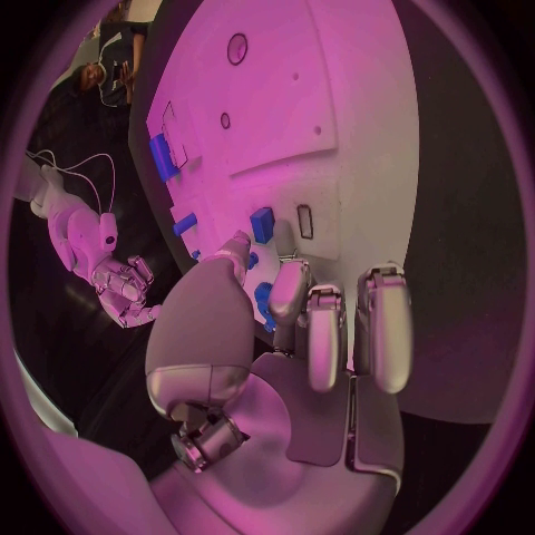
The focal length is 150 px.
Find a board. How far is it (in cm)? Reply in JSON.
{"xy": [334, 134], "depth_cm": 7.9}
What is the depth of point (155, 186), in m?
0.313
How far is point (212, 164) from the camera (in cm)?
15.7
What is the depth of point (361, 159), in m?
0.081
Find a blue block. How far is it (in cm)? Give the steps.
Position in the image: (263, 223)
Opposite edges: (252, 228), (273, 223)
Apparent size = √((273 - 252)² + (228 - 223)²) = 22 px
Physical size ≈ 2.0 cm
Distance = focal length · physical size / apparent size = 150 · 2.0 / 22 = 13.6 cm
